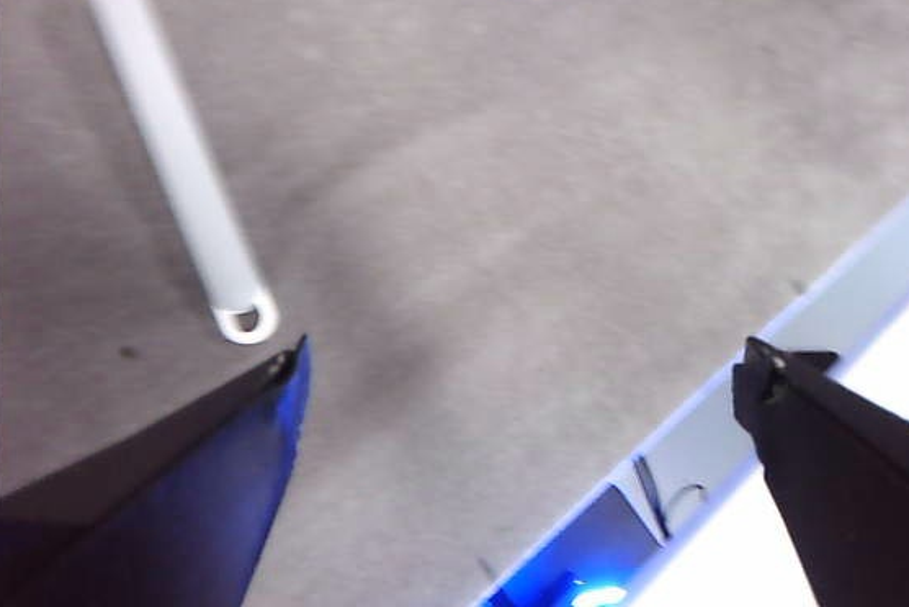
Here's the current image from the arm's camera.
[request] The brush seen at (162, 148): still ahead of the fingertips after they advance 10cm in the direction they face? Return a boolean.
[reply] true
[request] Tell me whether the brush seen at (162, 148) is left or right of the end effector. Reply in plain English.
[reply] The lateral correction needed for the brush seen at (162, 148) is to the left.
